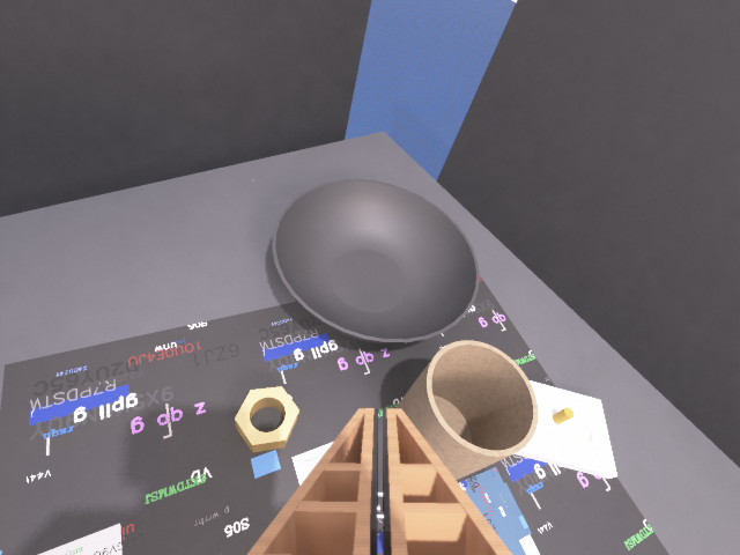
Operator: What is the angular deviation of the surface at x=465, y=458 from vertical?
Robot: approx. 0°
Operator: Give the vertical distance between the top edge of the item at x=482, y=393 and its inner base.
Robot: approx. 8.8 cm
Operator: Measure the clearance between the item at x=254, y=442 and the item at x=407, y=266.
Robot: approx. 5.5 cm
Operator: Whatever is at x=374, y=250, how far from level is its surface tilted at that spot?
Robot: approx. 4°
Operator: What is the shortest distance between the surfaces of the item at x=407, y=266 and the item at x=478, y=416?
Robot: approx. 2.4 cm
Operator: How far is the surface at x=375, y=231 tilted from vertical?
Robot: approx. 57°
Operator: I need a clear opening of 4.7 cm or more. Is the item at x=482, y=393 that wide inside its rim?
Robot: yes
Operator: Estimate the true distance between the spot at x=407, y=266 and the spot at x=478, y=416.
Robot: approx. 16.7 cm
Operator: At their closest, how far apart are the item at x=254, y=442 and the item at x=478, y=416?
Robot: approx. 7.3 cm
